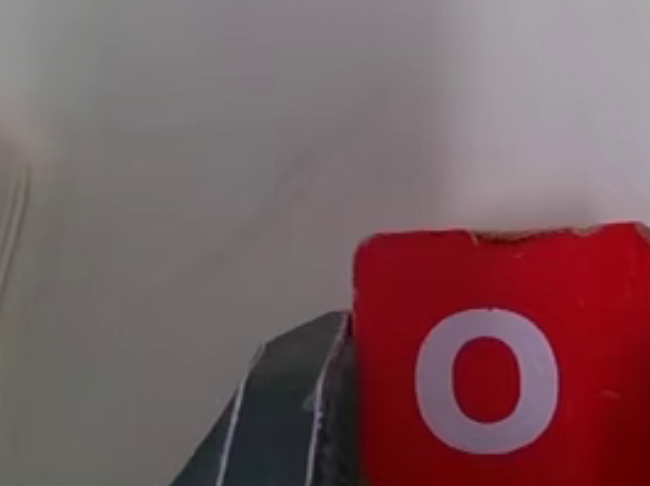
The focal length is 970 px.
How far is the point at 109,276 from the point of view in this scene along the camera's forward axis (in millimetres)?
111

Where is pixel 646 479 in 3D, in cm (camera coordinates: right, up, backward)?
(2.9, -2.2, -8.6)

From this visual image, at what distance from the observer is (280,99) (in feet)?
0.373

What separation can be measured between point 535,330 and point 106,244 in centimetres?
5.0

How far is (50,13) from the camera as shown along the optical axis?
118 millimetres

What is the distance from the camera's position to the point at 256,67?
4.52 inches

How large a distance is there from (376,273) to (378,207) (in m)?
0.016

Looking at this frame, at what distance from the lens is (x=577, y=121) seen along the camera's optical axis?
0.367 feet

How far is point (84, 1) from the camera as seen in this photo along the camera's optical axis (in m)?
0.118

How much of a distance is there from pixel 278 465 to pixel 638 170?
2.40 inches

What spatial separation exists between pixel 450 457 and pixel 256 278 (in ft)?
0.104

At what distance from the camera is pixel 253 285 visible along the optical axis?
109mm

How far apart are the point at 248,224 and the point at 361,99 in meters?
0.020

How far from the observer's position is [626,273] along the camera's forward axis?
0.301 feet

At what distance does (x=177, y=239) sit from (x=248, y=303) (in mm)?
11

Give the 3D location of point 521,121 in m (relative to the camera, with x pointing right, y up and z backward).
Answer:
(0.023, 0.014, -0.113)

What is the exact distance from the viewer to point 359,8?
116mm

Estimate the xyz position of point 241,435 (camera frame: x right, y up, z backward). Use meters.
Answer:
(-0.006, -0.015, -0.074)
